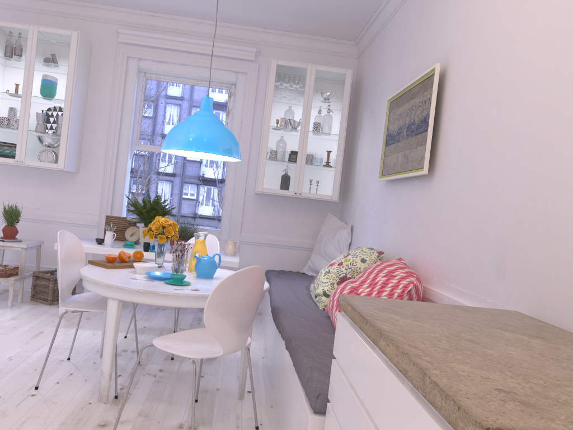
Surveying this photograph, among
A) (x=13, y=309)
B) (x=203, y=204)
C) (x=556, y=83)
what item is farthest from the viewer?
(x=203, y=204)

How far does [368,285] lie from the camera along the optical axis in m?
2.70

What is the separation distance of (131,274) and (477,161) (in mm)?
2001

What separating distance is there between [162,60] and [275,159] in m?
1.59

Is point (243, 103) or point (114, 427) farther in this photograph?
point (243, 103)

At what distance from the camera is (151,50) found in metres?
5.08

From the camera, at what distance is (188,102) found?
17.3 ft

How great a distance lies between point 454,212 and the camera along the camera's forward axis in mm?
2506

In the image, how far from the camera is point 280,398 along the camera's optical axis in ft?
8.81

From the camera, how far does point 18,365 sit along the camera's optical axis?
2.98 meters

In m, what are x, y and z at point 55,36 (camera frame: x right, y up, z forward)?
(-2.15, 1.66, 4.62)

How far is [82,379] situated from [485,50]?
2796 mm

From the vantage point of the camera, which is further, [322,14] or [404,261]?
[322,14]

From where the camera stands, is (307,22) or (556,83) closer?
(556,83)

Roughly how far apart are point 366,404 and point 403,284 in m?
1.36

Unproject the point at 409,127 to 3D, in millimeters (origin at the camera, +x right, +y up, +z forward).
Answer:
(783, 558, 3162)

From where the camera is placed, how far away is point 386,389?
44.8 inches

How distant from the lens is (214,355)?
2.21 metres

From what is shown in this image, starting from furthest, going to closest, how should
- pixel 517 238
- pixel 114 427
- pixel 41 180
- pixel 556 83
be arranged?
pixel 41 180 → pixel 114 427 → pixel 517 238 → pixel 556 83

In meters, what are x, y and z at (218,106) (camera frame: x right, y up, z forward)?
(-0.73, 1.16, 5.31)

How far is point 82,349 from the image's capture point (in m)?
3.41

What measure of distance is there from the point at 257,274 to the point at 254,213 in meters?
2.98

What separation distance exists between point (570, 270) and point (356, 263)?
1.73 m
